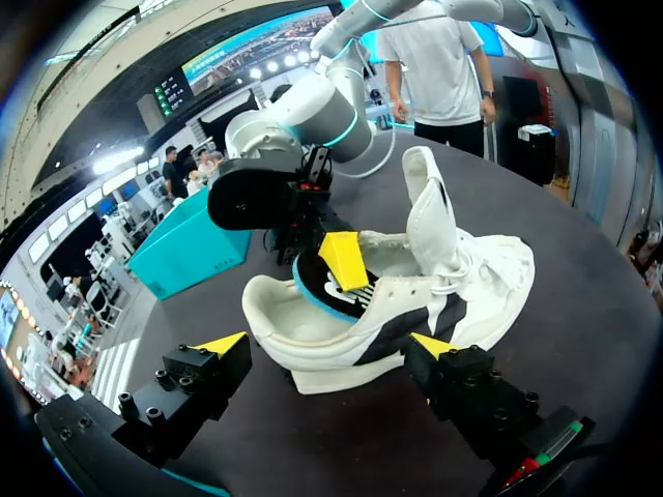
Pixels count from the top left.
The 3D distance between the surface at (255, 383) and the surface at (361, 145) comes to 37.4 cm.
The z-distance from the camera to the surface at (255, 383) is 21.6 cm.
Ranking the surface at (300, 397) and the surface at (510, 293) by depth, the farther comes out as the surface at (300, 397).
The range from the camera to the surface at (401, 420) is 14.2 cm.
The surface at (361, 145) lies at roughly 32.4 cm from the camera.
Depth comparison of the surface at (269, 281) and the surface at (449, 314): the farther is the surface at (269, 281).
